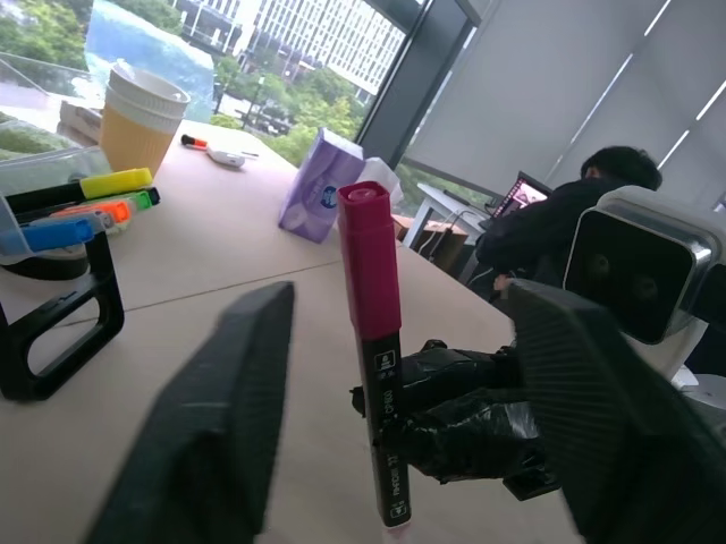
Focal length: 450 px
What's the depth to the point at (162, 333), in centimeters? 28.0
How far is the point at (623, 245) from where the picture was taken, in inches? 5.7
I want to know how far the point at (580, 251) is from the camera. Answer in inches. 6.4
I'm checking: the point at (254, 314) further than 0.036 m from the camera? Yes.
